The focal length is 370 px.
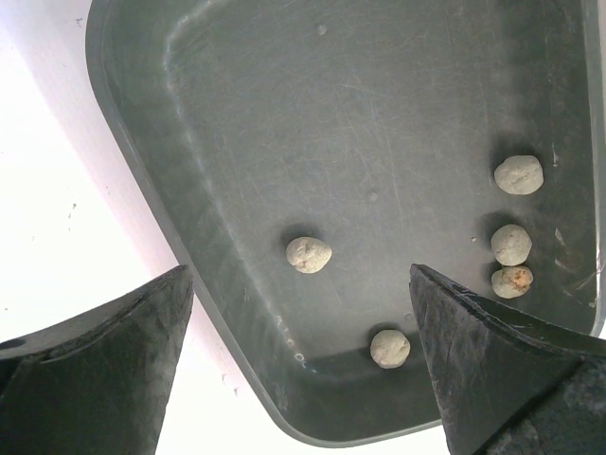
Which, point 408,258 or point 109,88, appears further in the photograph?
point 408,258

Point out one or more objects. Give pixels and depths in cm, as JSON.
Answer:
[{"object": "dark grey tray", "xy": [208, 237], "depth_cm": 25.3}]

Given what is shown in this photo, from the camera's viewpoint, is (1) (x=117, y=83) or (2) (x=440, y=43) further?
(2) (x=440, y=43)

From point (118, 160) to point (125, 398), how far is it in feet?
0.68

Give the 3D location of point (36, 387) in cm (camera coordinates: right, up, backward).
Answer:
(-4.6, -2.7, -6.2)

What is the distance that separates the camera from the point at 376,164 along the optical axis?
0.27 meters

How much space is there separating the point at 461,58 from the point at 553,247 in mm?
157

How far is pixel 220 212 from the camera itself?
0.889 feet

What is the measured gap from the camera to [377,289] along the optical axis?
30.8 cm

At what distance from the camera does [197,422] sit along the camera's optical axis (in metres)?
0.35

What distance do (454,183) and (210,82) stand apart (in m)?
0.19

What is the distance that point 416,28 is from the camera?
9.34 inches

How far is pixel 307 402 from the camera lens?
308 millimetres

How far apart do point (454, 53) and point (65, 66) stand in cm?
25.4

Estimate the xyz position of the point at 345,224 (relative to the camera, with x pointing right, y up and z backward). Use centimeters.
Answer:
(3.0, 0.3, -28.4)

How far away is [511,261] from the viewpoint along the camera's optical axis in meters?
0.29

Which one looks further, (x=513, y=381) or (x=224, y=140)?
(x=224, y=140)

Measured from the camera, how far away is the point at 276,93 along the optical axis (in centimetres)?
24.6
